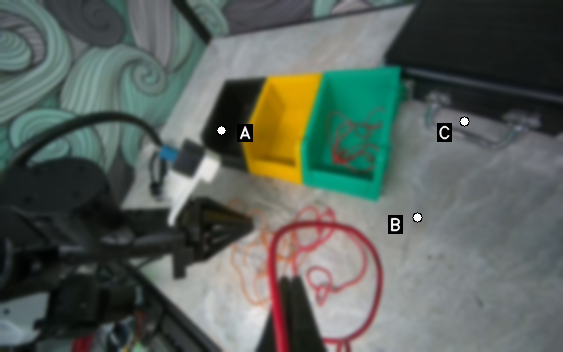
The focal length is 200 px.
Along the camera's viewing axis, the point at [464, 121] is 299 millimetres out.
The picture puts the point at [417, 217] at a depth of 282 millimetres.
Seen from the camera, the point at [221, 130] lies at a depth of 460 millimetres.
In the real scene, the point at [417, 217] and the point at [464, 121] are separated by 158 millimetres, point to point.
